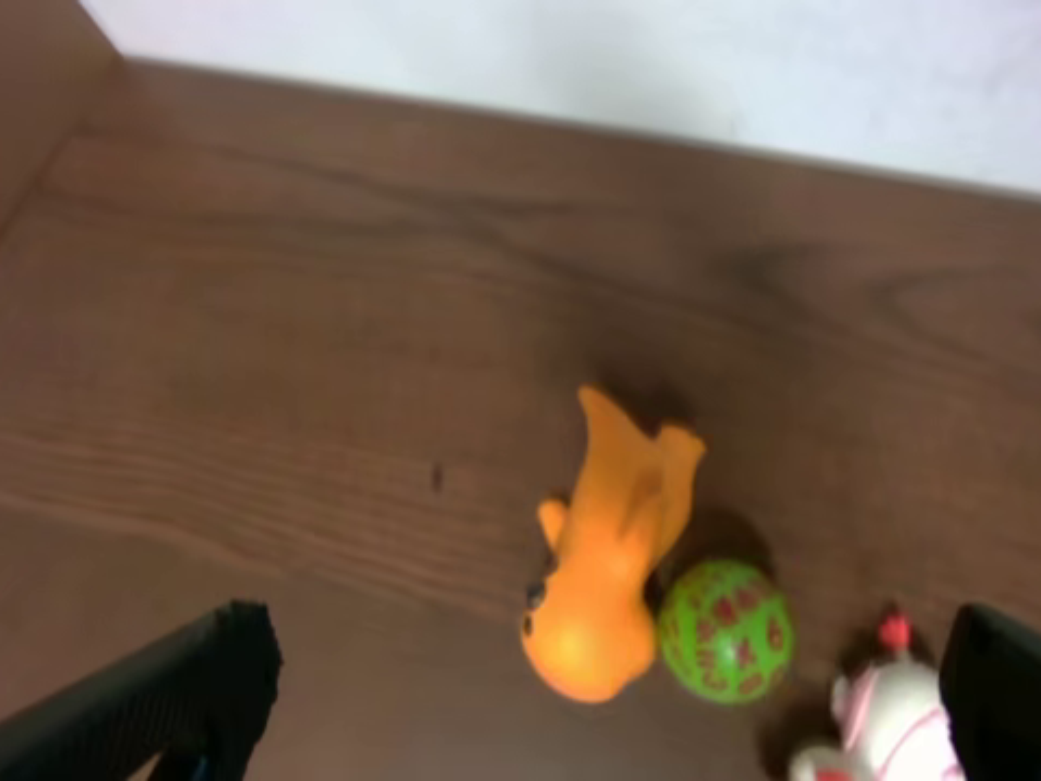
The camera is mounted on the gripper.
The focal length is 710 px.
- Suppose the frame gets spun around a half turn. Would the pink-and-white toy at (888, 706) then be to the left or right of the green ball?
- left
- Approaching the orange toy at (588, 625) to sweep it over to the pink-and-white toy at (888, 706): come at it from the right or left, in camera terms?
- left
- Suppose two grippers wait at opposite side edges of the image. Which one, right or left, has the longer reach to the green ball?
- left
